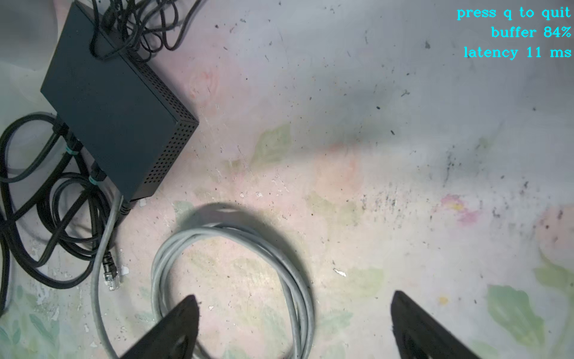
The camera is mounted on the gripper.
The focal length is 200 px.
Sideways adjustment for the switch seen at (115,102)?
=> Best guess: 168mm to the left.
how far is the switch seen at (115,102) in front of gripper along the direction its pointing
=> Looks like 148mm.
